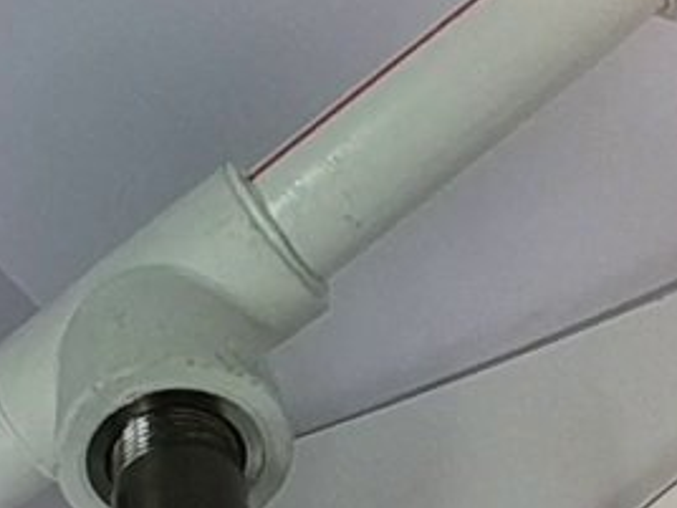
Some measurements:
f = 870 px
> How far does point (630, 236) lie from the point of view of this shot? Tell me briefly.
In this image, the depth of point (630, 236) is roughly 65.2cm.
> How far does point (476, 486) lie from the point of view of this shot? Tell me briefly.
In this image, the depth of point (476, 486) is roughly 62.1cm.
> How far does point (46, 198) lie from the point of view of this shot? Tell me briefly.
In this image, the depth of point (46, 198) is roughly 70.3cm.
